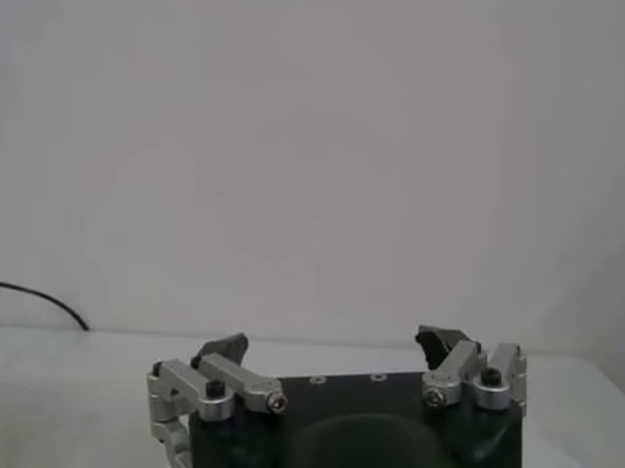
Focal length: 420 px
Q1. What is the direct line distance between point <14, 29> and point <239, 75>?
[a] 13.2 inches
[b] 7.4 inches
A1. a

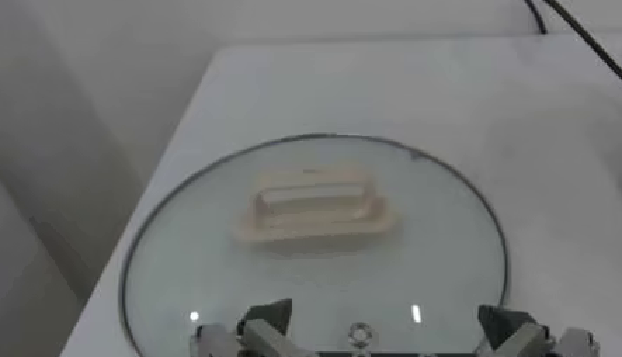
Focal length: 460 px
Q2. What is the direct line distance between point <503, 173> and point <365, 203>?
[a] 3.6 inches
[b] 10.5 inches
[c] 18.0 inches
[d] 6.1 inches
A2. d

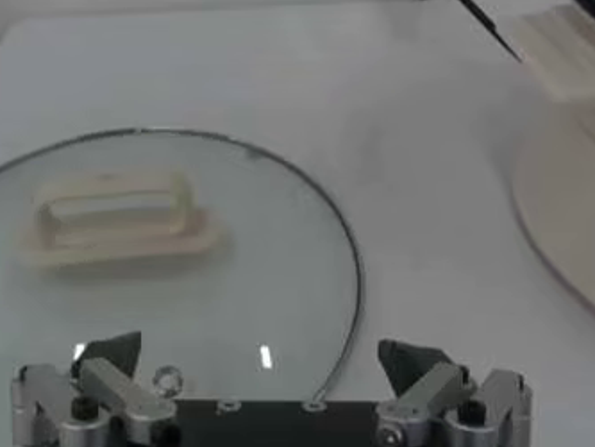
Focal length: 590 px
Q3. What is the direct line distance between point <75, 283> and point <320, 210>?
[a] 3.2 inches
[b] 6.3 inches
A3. b

